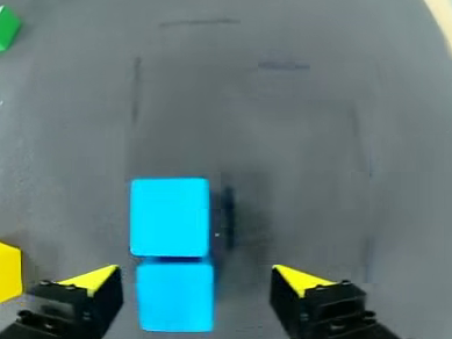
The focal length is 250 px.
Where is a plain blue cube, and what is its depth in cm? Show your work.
Location: (170, 208)
Endpoints: (130, 217), (209, 217)
Size in the image = 209 − 130 = 79 px
Actual size ≈ 3.1 cm
Depth = focal length × actual size / size in the image = 250 × 3.1 / 79 = 9.8 cm
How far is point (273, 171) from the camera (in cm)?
12.3
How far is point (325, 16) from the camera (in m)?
0.14
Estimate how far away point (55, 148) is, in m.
0.12
